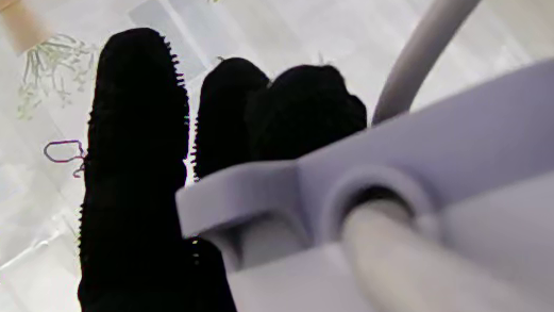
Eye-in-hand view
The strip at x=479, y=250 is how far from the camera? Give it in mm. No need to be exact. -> 59
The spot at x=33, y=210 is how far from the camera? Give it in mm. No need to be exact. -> 541
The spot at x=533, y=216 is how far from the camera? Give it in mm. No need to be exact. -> 56
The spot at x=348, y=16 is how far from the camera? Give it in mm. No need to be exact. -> 672
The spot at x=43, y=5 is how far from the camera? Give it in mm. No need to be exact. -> 563
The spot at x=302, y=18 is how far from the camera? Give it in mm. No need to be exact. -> 652
